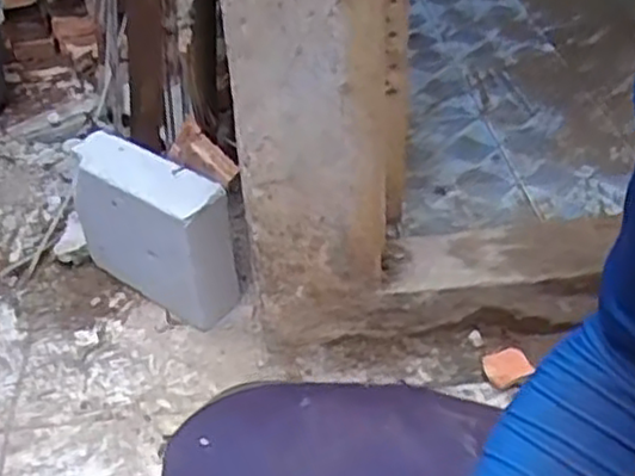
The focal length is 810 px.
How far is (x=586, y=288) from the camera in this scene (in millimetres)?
1026

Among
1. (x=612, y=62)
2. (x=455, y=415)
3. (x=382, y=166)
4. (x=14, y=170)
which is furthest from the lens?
(x=612, y=62)

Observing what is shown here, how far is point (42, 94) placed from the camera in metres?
1.64

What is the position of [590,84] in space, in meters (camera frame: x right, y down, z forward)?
(0.492, -0.279, 1.516)

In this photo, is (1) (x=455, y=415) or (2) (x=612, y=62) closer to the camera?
(1) (x=455, y=415)

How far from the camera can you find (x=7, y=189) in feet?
4.39

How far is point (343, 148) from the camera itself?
2.827 feet

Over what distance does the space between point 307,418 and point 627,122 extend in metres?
1.07

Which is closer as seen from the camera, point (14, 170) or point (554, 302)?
point (554, 302)

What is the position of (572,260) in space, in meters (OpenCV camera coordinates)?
(0.308, 0.027, 1.020)

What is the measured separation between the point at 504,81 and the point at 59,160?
2.682 feet

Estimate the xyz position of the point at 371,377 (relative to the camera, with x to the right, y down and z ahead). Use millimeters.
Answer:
(65, 170, 1006)

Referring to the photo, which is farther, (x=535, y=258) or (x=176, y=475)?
(x=535, y=258)

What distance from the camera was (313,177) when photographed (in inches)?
34.39

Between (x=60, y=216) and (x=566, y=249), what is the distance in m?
0.74

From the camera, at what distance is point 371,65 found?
83.9 centimetres

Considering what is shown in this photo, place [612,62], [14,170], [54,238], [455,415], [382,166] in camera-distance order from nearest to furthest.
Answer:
[455,415]
[382,166]
[54,238]
[14,170]
[612,62]

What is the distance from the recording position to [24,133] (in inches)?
56.27

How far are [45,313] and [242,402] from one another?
67.4 centimetres

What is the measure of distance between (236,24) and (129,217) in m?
0.36

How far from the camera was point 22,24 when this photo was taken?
5.530 feet

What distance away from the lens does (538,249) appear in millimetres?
1041

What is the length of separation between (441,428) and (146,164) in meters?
0.64
